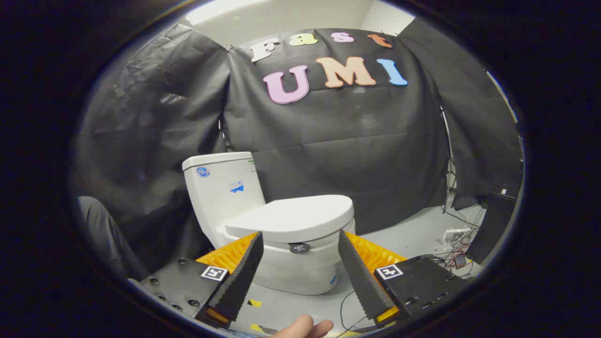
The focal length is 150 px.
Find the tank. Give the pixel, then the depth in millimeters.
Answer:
(220, 187), 523 millimeters

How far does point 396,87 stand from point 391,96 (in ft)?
0.34

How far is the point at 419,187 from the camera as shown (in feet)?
2.50

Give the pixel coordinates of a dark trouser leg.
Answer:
(105, 234)

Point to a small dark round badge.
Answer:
(299, 248)

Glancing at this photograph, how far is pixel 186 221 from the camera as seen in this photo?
523 millimetres

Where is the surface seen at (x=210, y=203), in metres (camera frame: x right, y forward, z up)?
(-0.331, 0.464, -0.117)

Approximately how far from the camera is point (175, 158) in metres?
0.53

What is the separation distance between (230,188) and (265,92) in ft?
2.35

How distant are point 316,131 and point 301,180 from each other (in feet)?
1.05

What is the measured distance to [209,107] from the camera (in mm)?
739

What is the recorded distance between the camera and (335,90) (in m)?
0.75

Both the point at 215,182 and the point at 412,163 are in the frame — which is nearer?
the point at 215,182

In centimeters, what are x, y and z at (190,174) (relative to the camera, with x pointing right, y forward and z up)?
(-40.2, 43.7, 0.1)

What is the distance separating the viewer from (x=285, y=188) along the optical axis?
2.930ft

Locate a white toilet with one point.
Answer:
(281, 263)

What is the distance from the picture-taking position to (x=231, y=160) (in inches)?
23.83

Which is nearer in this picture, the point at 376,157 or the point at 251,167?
the point at 251,167

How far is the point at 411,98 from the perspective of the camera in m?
0.67

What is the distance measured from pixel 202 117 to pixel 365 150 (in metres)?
0.97

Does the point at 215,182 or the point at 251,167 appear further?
the point at 251,167
